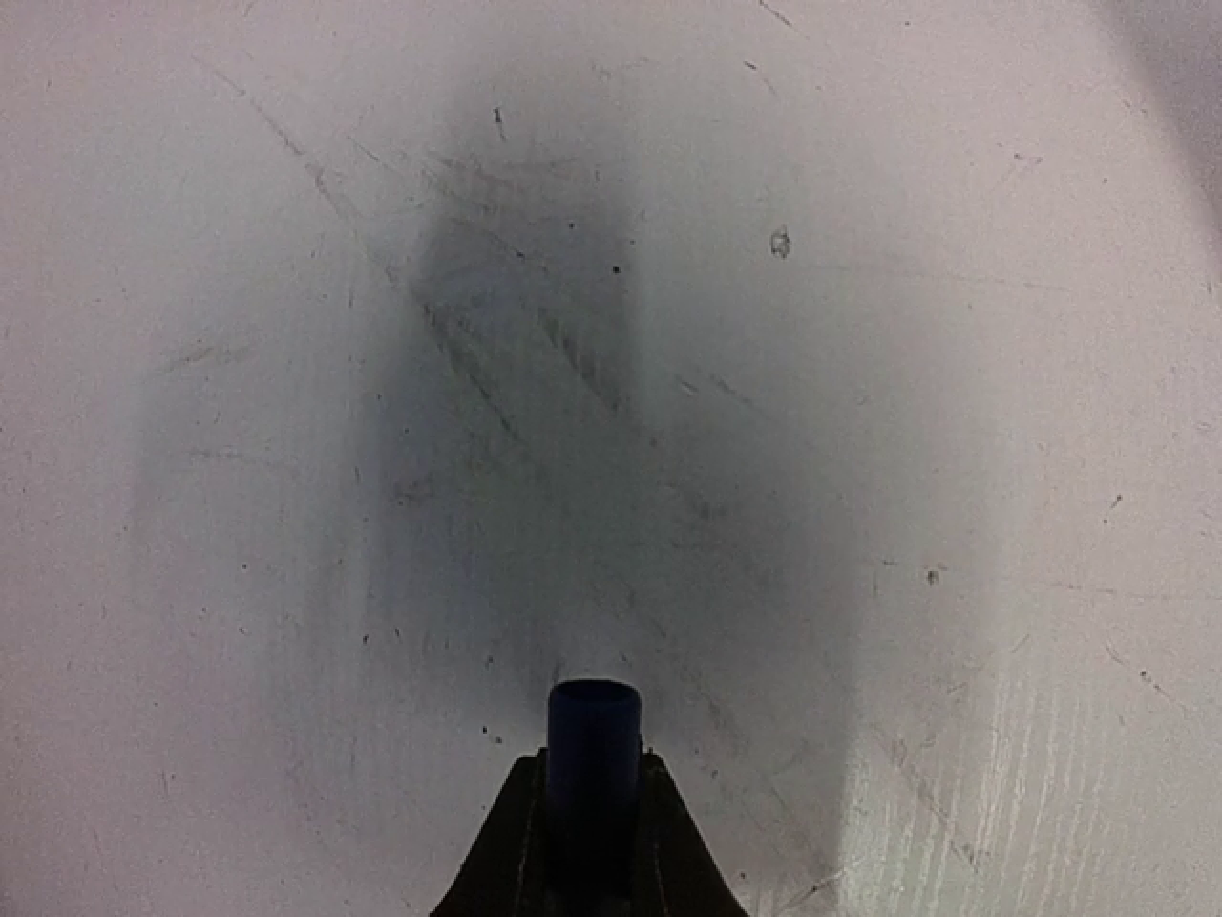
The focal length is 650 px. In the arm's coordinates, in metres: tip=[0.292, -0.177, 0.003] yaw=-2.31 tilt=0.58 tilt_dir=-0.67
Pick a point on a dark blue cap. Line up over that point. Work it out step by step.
Dark blue cap: pixel (594, 738)
Going straight down, the gripper lands at: (599, 757)
Offset right in the picture ≈ 0.001 m
Offset up in the picture ≈ 0.014 m
Picture right, in the arm's axes = (cos(yaw), sin(yaw)) = (cos(-2.31), sin(-2.31)) = (-0.674, -0.739)
Picture up, in the arm's axes = (-sin(yaw), cos(yaw)) = (0.739, -0.674)
Move = offset right · picture right + offset up · picture up = 0.001 · (-0.674, -0.739) + 0.014 · (0.739, -0.674) = (0.010, -0.010) m
Target = tip + move = (0.292, -0.177) + (0.010, -0.010) = (0.302, -0.187) m
Length of the move = √(0.010² + (-0.010)²) = 0.014 m
Lined up before the move (within 0.02 m)? 0.014 < 0.02, so yes
